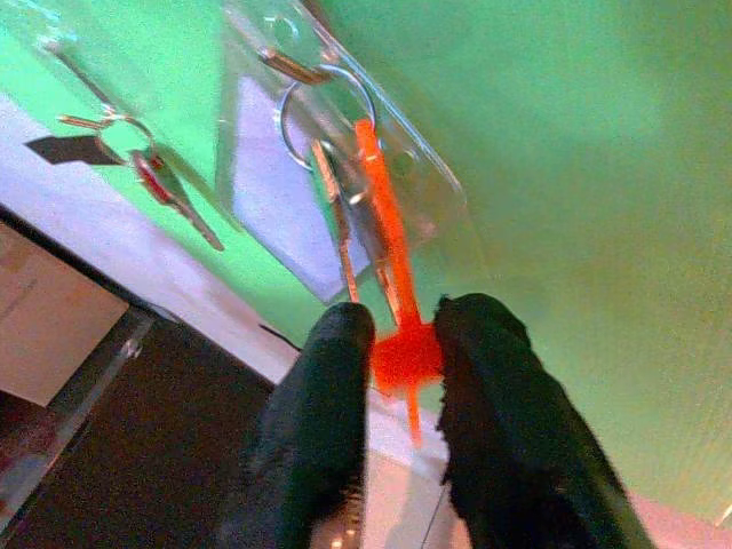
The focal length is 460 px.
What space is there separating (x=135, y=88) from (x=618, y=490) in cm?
17.0

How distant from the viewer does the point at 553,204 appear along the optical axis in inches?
3.94

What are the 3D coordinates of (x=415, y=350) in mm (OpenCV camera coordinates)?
(11, 18, 103)

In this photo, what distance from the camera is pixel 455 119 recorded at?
95 mm

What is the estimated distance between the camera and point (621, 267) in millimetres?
105

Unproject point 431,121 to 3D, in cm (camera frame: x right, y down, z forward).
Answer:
(1.4, -3.2, 9.8)

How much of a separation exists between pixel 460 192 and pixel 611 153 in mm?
34

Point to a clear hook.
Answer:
(288, 62)

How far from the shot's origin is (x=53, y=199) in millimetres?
388

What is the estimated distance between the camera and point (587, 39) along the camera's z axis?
0.234 ft

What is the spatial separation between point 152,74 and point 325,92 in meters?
0.070

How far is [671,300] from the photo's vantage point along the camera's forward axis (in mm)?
106

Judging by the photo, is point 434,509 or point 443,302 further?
point 434,509

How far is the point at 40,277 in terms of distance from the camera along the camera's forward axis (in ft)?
1.893

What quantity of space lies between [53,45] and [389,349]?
0.154 m

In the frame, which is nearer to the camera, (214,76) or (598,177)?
(598,177)

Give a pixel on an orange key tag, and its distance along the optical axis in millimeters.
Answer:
(403,353), 104 millimeters

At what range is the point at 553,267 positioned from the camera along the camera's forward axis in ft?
0.379

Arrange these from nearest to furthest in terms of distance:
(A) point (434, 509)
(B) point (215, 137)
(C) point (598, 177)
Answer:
(C) point (598, 177), (B) point (215, 137), (A) point (434, 509)
